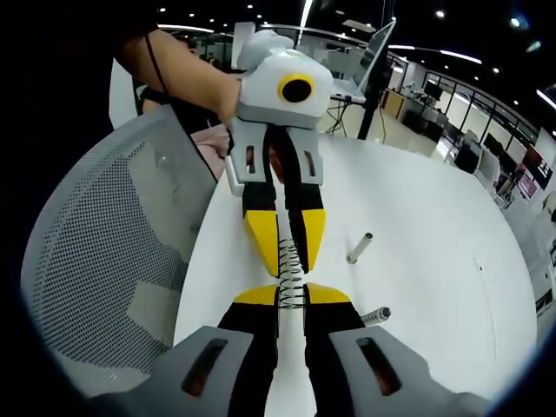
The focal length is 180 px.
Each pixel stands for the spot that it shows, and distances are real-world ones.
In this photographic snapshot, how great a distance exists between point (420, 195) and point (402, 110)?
4.88 m

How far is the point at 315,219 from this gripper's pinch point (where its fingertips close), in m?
0.06

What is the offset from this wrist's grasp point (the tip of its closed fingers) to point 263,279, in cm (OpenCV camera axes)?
(-3.0, 2.9, 8.6)

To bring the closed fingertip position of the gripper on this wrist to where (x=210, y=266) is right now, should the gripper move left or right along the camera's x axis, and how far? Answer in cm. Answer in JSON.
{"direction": "left", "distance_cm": 10.0}

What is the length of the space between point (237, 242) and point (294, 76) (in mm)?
211

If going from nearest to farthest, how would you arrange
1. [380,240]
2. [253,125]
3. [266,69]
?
[266,69], [253,125], [380,240]

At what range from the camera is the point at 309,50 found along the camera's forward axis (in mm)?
3877

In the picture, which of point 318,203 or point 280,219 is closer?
point 318,203

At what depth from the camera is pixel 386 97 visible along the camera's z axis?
12.943 ft

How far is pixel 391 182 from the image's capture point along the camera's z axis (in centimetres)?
40.0

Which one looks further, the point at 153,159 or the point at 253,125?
the point at 153,159

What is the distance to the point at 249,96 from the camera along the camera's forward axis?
0.12 meters

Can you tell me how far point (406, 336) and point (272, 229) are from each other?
0.763ft

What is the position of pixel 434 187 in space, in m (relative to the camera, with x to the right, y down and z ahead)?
(0.457, -0.054, 0.423)

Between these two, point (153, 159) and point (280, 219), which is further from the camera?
point (280, 219)

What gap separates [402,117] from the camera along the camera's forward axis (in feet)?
12.19

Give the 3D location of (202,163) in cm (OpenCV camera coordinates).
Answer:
(-14.9, -7.5, 30.5)

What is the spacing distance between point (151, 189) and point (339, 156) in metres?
0.41

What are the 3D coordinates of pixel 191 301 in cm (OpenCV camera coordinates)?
(-11.1, 11.5, 17.6)

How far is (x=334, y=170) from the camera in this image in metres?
0.40

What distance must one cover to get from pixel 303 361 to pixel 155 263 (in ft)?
0.68

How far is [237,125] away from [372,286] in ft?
0.81

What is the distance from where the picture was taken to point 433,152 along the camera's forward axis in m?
2.98

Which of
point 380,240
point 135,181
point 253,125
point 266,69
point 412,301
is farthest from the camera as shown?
point 380,240

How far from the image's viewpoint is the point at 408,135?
10.921 ft

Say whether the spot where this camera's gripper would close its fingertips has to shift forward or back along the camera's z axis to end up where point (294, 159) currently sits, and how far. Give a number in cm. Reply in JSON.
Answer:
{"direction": "forward", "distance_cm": 3.2}

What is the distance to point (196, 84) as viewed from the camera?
193mm
